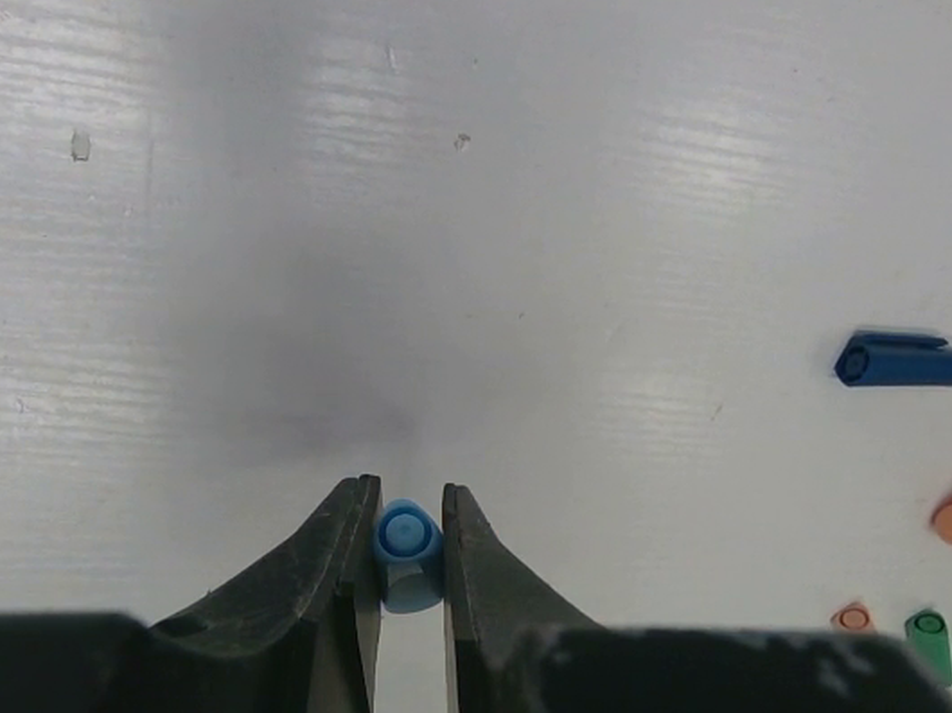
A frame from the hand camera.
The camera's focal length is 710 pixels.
gripper advance to level with the green cap at <927, 636>: 1.8 cm
the green cap at <927, 636> lateral displacement: 18.3 cm to the right
fingertip distance (the light blue pen cap at <410, 541>): 2.6 cm
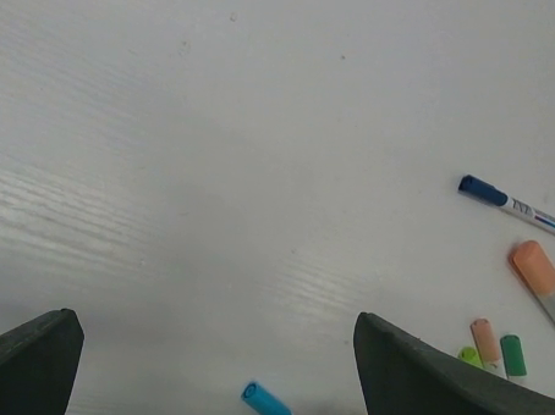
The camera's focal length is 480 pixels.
gripper advance to level with the salmon highlighter at <531, 260>: 14.7 cm
the salmon highlighter at <531, 260> lateral displacement: 22.6 cm to the right
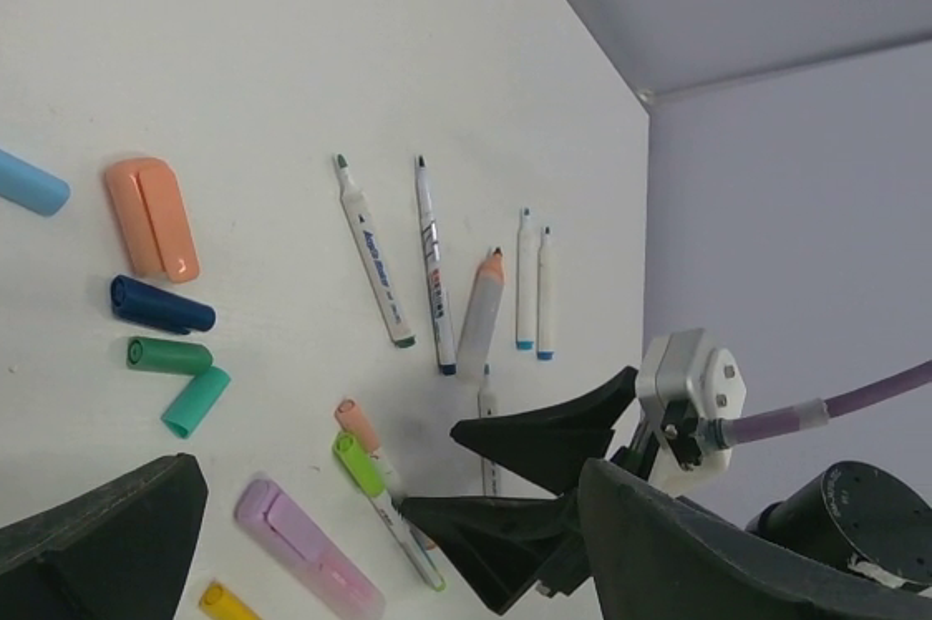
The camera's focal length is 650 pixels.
gripper advance to level with the green-capped pen at <359, 465>: 10.4 cm
the lilac highlighter at <266, 511> lateral displacement: 5.8 cm to the left
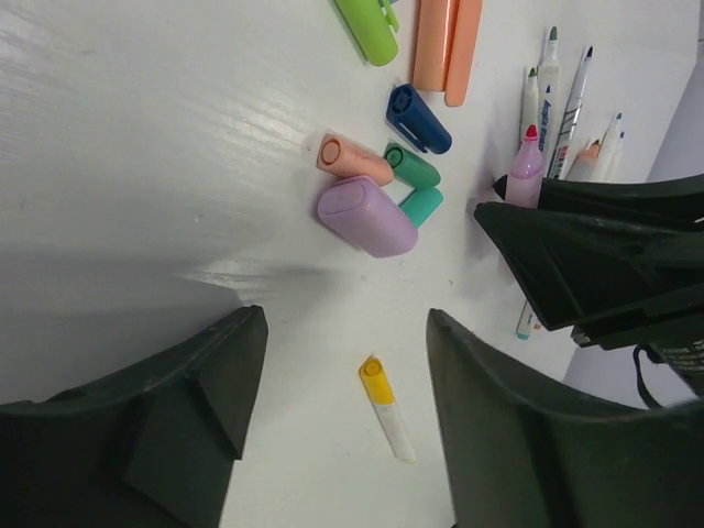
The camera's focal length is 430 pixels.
gripper advance to level with the dark blue cap at <409, 114>: 6.7 cm
the dark blue cap at <409, 114> lateral displacement: 2.4 cm to the right
